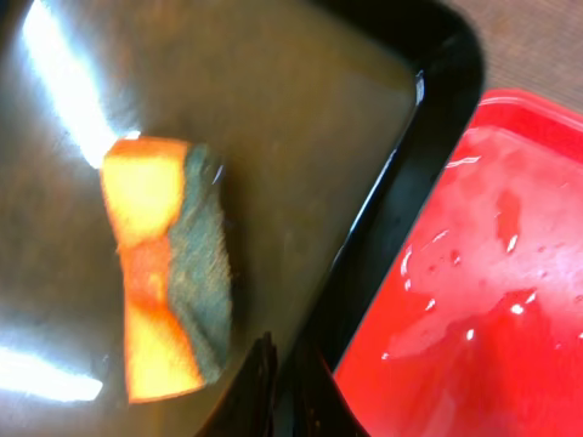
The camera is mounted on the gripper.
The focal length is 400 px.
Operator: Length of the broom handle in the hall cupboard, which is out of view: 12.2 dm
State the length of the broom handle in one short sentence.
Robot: The broom handle is 12.2 dm long.
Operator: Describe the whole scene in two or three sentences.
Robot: A small block that looks like a sponge, orange and yellow on one side and dark green on the other, lies on a dark, shiny tray with a black rim. To the right is a bright red tray or container with wet-looking patches and droplets on it. The dark tips of a gripper show at the bottom edge of the photo.
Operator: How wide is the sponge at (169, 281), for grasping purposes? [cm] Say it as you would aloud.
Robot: four centimetres
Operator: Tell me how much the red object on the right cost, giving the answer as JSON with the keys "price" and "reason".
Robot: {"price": null, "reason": "The photo doesn't show what it cost, so I can't tell."}
